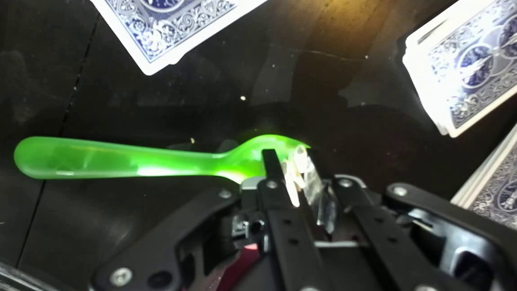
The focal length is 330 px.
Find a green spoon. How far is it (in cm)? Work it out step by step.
Position in the image: (161, 162)
Edges: (15, 161), (288, 159)
Size in pixels = √((288 − 15)² + (161 − 159)²) = 273 px
Real size ≈ 13.7 cm
Distance = focal length × real size ÷ size in pixels = 330 × 13.7 ÷ 273 = 16.6 cm
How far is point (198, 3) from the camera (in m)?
0.157
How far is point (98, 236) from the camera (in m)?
0.188
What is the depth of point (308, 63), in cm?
17.5
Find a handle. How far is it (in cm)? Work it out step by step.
Position in the image: (92, 158)
Edges: (14, 158), (223, 158)
Size in pixels = 223 − 14 = 209 px
Real size ≈ 10.3 cm
Distance = focal length × real size ÷ size in pixels = 330 × 10.3 ÷ 209 = 16.3 cm
